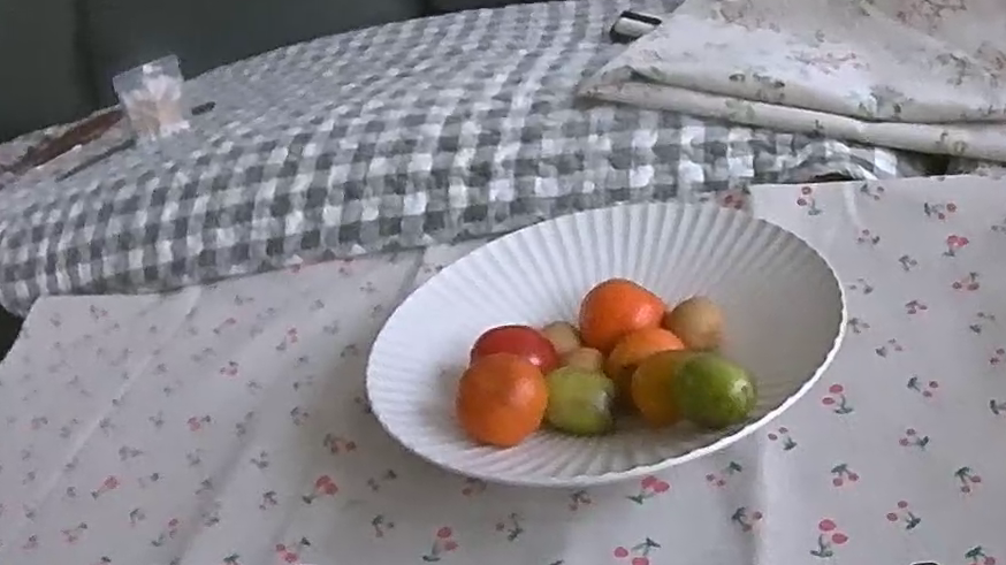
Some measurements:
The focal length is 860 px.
Determine the physical width of the green fruit @ 716,394.
A: 3.3 cm
B: 1.9 cm
C: 1.1 cm
A: 3.3 cm
In this picture, how far from the camera is the green fruit @ 716,394?
A: 49.2 cm
B: 31.4 cm
B: 31.4 cm
Looking at the picture, what's the actual width of the orange fruit @ 504,388?
A: 2.3 cm
B: 3.8 cm
B: 3.8 cm
For this image, determine the depth of the orange fruit @ 504,388.
A: 115.3 cm
B: 18.2 cm
C: 62.3 cm
D: 33.6 cm
D: 33.6 cm
